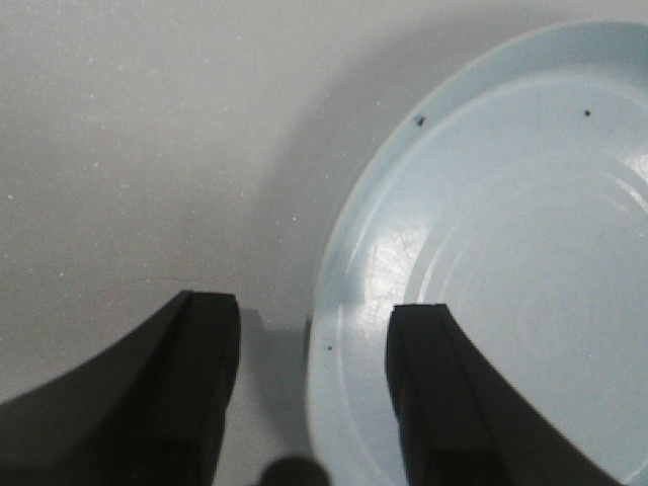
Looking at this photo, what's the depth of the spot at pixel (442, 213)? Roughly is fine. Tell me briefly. About 157 millimetres.
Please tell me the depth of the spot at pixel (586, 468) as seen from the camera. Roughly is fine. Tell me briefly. 68 millimetres or so.
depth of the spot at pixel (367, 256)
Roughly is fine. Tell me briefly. That's 152 millimetres.
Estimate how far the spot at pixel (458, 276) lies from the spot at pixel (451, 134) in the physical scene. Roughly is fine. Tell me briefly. Straight line: 46 millimetres.
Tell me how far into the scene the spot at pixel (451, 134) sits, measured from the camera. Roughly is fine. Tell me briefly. I'd say 154 millimetres.
